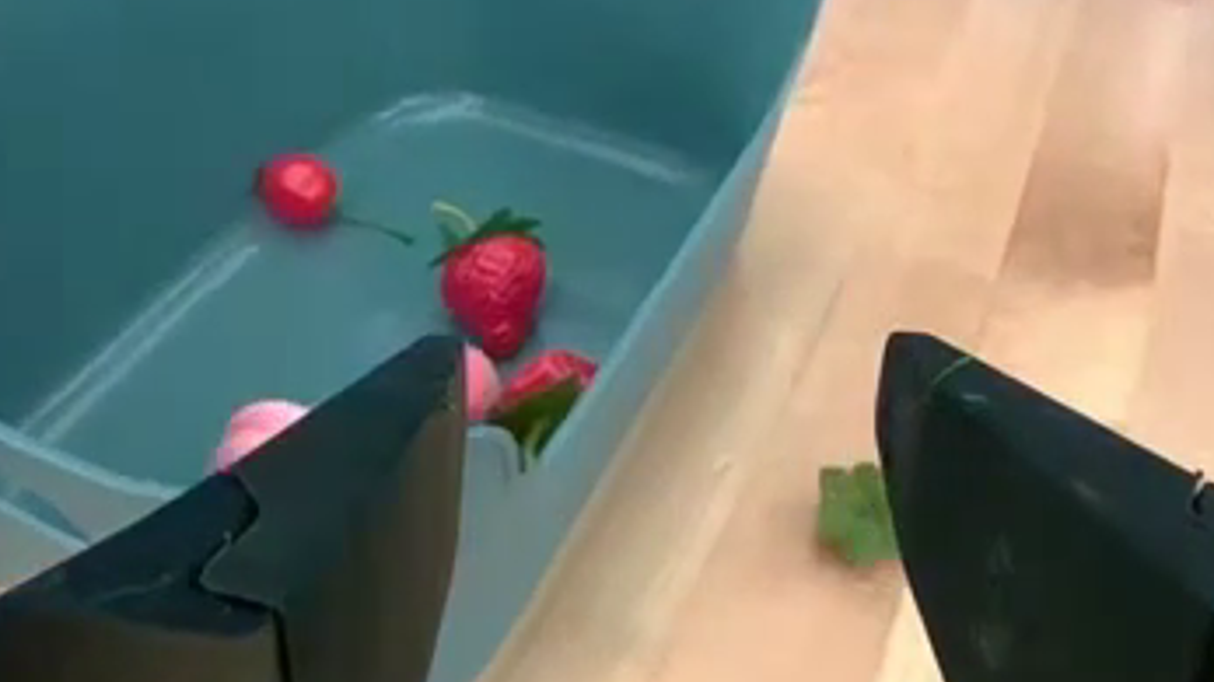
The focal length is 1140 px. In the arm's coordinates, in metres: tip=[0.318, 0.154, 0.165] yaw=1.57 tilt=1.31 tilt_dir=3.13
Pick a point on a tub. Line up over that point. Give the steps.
Tub: at (323, 218)
Going straight down, the gripper lands: below the picture
Error right in the picture ≈ -0.097 m
Error up in the picture ≈ 0.241 m
Picture right, in the arm's axes = (cos(yaw), sin(yaw)) = (cos(1.57), sin(1.57)) = (0.001, 1.000)
Picture up, in the arm's axes = (-sin(yaw), cos(yaw)) = (-1.000, 0.001)
Move = error right · picture right + error up · picture up = -0.097 · (0.001, 1.000) + 0.241 · (-1.000, 0.001) = (-0.241, -0.097) m
New position = tip + move = (0.318, 0.154) + (-0.241, -0.097) = (0.077, 0.057) m
Distance to move = √((-0.241)² + (-0.097)²) = 0.260 m
Lined up before moving (within 0.02 m)? 0.260 ≥ 0.02, so no
